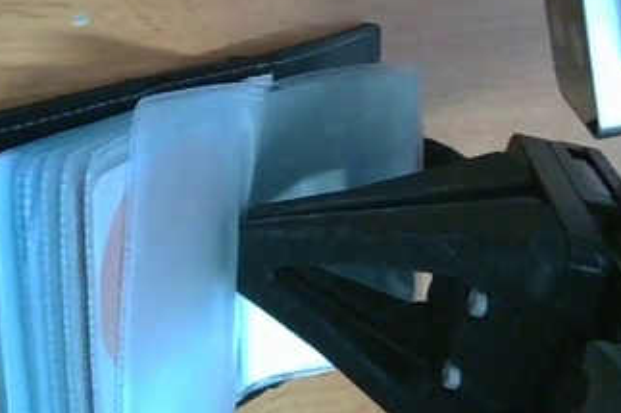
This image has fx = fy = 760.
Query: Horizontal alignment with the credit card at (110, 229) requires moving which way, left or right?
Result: Left
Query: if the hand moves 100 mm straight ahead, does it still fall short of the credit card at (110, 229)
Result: Nope
